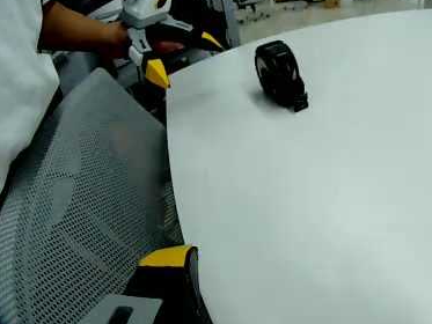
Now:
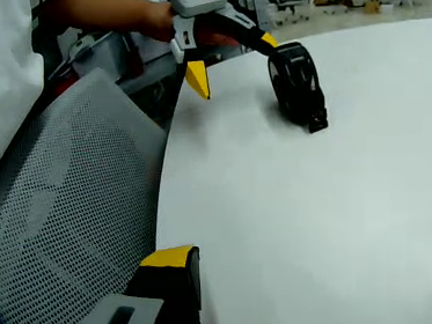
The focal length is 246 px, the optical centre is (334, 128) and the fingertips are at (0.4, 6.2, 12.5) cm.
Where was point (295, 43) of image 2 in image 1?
[278, 41]
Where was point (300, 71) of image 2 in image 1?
[285, 63]
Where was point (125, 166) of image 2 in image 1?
[133, 152]
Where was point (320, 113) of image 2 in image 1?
[301, 96]
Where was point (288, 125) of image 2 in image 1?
[275, 108]
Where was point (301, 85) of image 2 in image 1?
[286, 74]
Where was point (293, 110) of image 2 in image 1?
[279, 95]
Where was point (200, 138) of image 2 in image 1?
[197, 127]
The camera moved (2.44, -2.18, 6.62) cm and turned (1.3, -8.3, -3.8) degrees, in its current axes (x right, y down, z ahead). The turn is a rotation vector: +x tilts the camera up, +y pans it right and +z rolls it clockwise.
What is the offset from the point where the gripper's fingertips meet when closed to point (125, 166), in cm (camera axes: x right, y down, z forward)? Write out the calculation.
Same point in image 1: (133, 152)
Lens distortion: too large to triangulate
Estimated depth ≈ 21.3 cm
Right of the camera ≈ -25.1 cm
Down from the camera ≈ 4.5 cm
From the fingertips = (right, down, depth) - fingertips = (-25.1, 4.5, 21.3) - (0.4, 6.2, 12.5) = (-25.5, -1.7, 8.8) cm
Between the fingers? no
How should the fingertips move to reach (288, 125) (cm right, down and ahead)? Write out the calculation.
Same point in image 1: (275, 108)
Lens distortion: small
Without the rotation = (275, 108) rotated by (-1.3, 8.3, 3.8) degrees = (313, 111)
Disparity in x = 313 - 288 = 25 px
Pixels from centre = 313 - 334 = -21 px
Depth = (focal length * move right - pixels from centre * move ahead) / disparity = (246 * 2.44 - (-21) * 6.62) / 25 = (600.24 - (-139.02)) / 25 = 739.26 / 25 = 29.6 cm
Right of the camera = (x - centre x) * depth / focal length = (288 - 334) * 29.6 / 246 = -5.5 cm
Down from the camera = (y - centre y) * depth / focal length = (125 - 128) * 29.6 / 246 = -0.4 cm
From the fingertips = (right, down, depth) - fingertips = (-5.5, -0.4, 29.6) - (0.4, 6.2, 12.5) = (-5.9, -6.6, 17.1) cm
Between the fingers? no
